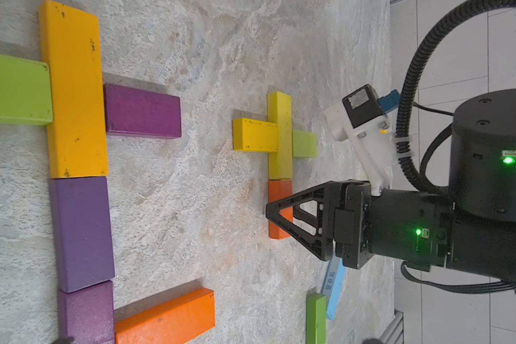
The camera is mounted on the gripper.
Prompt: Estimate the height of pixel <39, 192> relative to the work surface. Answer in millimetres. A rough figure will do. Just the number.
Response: 0

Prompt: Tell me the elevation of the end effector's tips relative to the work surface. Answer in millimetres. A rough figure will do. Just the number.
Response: 120

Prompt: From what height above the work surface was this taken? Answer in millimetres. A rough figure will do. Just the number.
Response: 187

